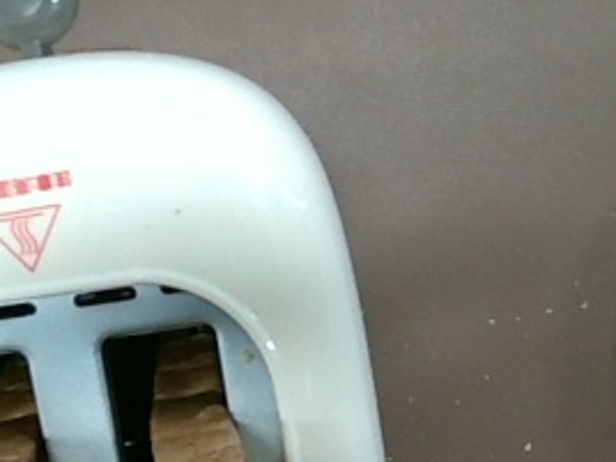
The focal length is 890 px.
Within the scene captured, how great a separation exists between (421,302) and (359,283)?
0.084ft

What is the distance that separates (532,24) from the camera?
13.63 inches

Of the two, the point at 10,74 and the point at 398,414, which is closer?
the point at 10,74

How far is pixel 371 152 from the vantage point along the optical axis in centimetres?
34.7

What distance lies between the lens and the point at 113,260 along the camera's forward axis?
0.185 meters

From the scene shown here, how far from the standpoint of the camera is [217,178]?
0.185 m

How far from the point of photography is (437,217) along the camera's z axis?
1.146ft

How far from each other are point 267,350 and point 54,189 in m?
0.055

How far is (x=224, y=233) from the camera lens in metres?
0.185

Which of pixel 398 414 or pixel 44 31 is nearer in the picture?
pixel 44 31

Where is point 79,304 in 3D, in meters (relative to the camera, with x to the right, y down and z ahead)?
(-0.049, 0.016, 0.190)

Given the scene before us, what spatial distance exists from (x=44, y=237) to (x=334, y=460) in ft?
0.255

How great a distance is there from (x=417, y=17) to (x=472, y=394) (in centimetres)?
14.8

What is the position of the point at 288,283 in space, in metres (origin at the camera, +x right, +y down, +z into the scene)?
(-0.004, 0.011, 0.187)

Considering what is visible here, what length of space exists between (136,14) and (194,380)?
183 mm

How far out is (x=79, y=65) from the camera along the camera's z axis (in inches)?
7.55

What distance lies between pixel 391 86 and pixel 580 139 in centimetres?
7.6

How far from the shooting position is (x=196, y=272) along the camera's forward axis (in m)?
0.186

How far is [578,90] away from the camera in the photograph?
348mm

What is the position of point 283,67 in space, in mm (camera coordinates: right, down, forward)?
(-9, -62, 344)

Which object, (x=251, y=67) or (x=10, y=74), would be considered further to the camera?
(x=251, y=67)
